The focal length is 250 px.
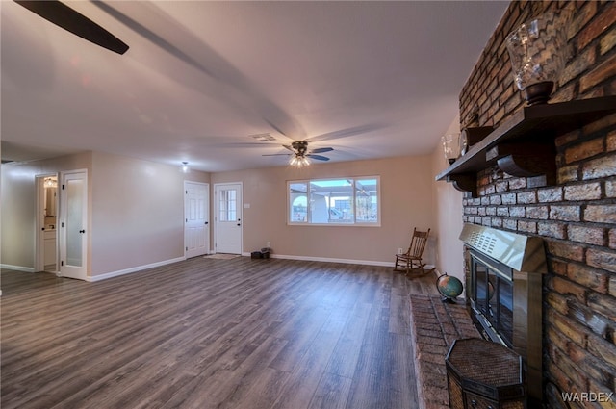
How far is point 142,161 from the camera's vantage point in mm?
5473

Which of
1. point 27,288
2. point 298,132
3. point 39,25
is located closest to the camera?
point 39,25

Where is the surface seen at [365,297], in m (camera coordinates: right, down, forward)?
(0.83, 1.35, 3.61)

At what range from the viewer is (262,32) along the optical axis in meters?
1.57

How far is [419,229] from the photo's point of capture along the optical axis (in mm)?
5305

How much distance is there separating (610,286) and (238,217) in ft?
22.7

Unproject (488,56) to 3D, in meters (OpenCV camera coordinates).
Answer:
(1.26, -1.04, 1.74)

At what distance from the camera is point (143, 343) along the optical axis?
2455 mm

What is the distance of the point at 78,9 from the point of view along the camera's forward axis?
140cm

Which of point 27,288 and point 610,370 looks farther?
point 27,288

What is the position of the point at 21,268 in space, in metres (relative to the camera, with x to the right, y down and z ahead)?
(-6.42, 1.42, 5.59)

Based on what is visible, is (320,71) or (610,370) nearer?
(610,370)

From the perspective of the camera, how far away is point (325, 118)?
119 inches

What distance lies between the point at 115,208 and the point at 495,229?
6.03 meters

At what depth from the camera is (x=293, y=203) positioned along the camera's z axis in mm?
6496

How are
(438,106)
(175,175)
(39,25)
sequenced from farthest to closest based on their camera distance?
1. (175,175)
2. (438,106)
3. (39,25)

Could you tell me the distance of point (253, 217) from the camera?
681 centimetres

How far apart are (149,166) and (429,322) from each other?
240 inches

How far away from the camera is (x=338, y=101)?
2.57m

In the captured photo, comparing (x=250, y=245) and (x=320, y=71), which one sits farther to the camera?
(x=250, y=245)

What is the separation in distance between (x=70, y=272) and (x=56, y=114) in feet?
11.8

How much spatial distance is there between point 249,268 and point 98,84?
4183 millimetres

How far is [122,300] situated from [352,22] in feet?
14.3
